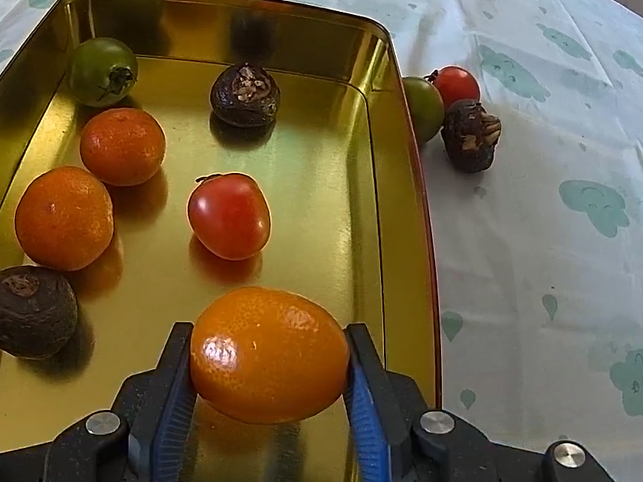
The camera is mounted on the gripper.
From the camera's view, which of left or right makes the statement 'the dark fruit at (24, 310) lies to the ___ of the orange at (267, 353)' untrue?
[a] left
[b] right
[b] right

When shrinking the frame from the left edge only, which survives the crop longest, the orange at (267, 353) or the dark fruit at (24, 310)?
[a] the orange
[b] the dark fruit
[a] the orange

